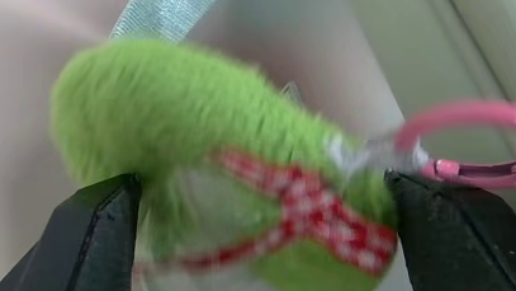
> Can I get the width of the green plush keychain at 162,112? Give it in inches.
1.7 inches.
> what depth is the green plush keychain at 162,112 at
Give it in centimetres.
9.0 centimetres.
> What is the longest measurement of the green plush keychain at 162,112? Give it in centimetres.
7.3 centimetres.
